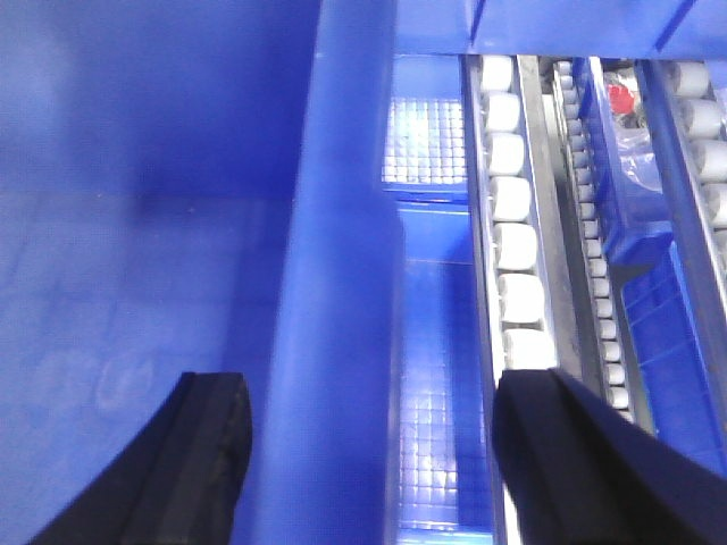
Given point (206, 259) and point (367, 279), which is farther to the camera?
point (206, 259)

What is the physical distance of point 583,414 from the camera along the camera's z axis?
0.096 meters

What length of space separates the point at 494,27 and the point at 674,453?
1.160 feet

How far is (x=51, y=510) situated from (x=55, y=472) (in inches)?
0.62

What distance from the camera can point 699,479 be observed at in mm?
75

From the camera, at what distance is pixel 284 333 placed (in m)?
0.150

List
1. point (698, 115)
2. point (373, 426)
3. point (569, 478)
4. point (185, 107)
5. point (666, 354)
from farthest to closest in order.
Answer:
point (666, 354)
point (698, 115)
point (185, 107)
point (373, 426)
point (569, 478)

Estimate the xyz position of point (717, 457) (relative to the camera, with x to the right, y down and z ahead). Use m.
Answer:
(0.415, 0.232, 0.651)

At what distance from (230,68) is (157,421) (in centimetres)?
17.1

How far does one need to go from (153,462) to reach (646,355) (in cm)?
86.3

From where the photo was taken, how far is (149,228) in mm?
312

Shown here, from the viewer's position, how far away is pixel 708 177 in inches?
15.02

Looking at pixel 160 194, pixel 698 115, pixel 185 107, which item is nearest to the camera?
pixel 185 107

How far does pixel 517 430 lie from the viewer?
0.101 metres

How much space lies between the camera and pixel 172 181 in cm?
30.4

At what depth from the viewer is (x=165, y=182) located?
1.002 ft

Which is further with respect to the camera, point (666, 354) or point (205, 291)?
point (666, 354)

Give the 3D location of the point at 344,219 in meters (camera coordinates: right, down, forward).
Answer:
(-0.004, -0.011, 0.165)

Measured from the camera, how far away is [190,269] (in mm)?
303

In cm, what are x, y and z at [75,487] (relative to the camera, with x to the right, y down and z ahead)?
(-12.6, 10.4, 25.4)

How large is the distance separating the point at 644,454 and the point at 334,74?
14.9 centimetres

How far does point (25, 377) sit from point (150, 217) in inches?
3.96

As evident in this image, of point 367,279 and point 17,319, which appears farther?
point 17,319
